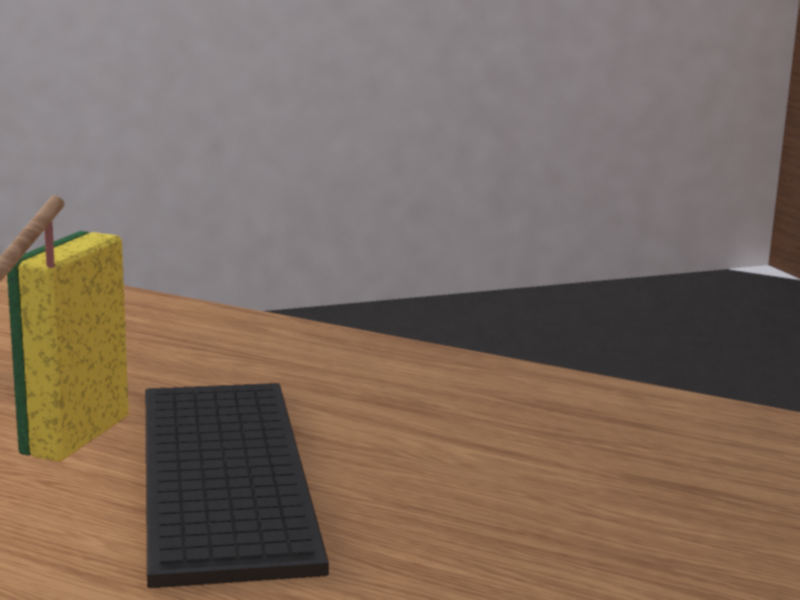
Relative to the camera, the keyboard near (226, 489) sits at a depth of 1.05 meters.
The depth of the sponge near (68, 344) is 0.61 meters.
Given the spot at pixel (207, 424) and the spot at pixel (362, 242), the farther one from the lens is the spot at pixel (362, 242).
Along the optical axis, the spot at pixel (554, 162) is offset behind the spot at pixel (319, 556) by 3.64 meters.
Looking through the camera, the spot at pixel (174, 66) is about 4.01 meters away.
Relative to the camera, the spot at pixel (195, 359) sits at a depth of 1.38 meters.
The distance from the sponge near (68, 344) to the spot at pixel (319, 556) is 0.39 meters.
